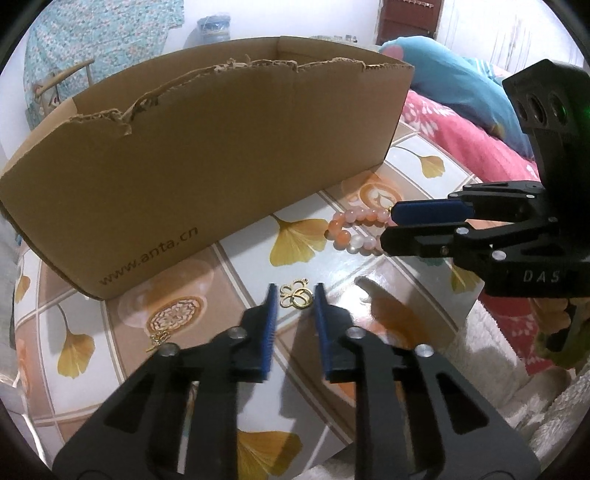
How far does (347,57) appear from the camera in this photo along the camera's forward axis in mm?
184

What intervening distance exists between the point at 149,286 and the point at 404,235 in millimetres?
161

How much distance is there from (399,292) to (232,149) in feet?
0.427

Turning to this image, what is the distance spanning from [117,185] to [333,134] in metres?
0.134

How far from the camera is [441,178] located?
0.214m

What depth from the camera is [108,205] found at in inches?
3.01

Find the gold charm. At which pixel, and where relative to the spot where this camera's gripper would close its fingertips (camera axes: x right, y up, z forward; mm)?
(296,298), offset (0, -2, -1)

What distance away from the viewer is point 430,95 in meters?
0.371

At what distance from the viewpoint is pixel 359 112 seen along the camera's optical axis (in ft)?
0.463

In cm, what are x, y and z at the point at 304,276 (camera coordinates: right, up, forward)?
(0.5, -2.5, 13.9)

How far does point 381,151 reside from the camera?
20.6cm

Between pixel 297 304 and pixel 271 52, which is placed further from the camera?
pixel 271 52

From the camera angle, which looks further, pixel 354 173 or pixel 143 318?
pixel 354 173

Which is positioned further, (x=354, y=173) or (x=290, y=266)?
(x=354, y=173)

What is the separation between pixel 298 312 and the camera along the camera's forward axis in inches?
4.88

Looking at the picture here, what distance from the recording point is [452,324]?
0.388 ft

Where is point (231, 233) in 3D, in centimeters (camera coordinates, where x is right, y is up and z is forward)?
(-4.6, 0.1, 15.4)

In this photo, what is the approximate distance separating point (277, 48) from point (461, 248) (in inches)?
13.22
